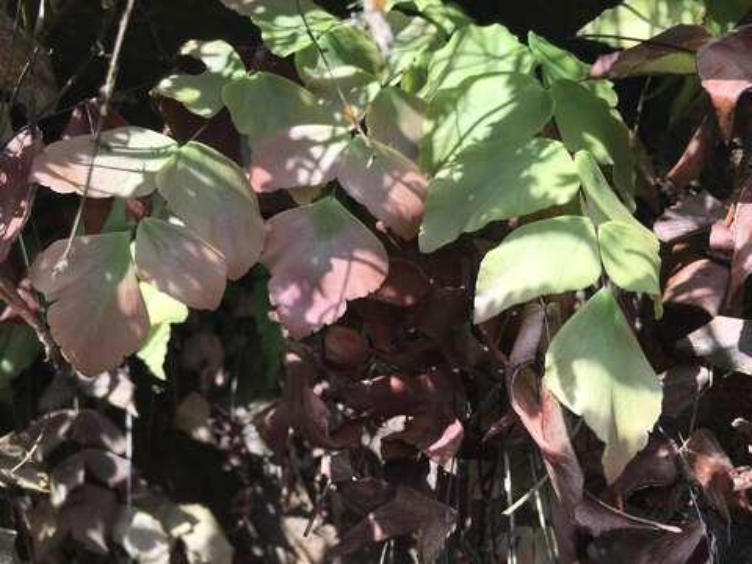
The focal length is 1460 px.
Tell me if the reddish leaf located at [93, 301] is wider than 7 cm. No
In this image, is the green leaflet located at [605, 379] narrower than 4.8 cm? Yes
